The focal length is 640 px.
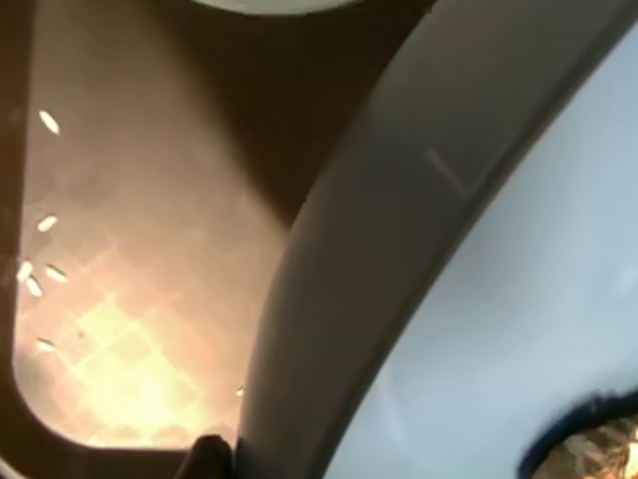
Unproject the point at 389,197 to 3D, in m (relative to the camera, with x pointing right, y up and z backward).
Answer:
(0.007, 0.004, -0.069)

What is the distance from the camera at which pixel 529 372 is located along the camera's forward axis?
0.144 metres

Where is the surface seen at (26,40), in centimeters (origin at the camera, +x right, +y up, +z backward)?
(-8.3, 5.7, -17.2)

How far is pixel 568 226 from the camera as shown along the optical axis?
0.127m

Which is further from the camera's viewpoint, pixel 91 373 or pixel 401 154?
pixel 91 373

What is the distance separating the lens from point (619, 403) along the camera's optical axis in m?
0.165

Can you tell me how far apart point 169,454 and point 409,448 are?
12.3cm

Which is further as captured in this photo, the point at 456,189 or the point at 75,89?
the point at 75,89

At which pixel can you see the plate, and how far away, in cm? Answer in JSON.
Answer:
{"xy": [597, 222], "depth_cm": 13.0}

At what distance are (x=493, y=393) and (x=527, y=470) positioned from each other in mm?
31

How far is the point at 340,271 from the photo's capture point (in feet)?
0.232

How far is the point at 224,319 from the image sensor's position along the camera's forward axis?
21.6 cm

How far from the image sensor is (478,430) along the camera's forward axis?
0.469ft

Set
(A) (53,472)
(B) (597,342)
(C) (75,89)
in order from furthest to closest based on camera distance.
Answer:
1. (A) (53,472)
2. (C) (75,89)
3. (B) (597,342)

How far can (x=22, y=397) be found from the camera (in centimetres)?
20.2

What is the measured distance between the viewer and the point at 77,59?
178 millimetres

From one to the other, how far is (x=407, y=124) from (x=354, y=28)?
13.7cm
